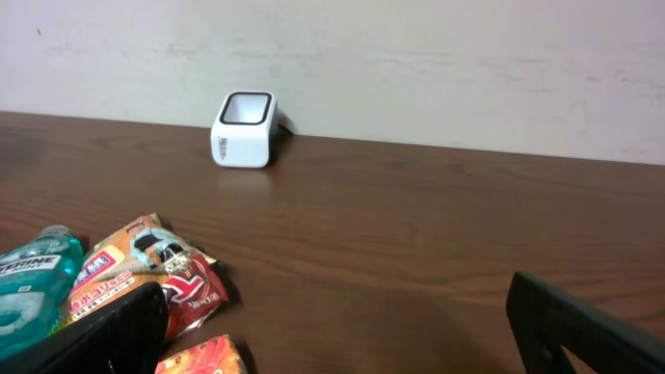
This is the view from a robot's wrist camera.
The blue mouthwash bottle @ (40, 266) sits 0.276 metres from the gripper's fingertips.
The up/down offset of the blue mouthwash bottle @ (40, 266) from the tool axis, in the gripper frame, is 0.092 metres down.
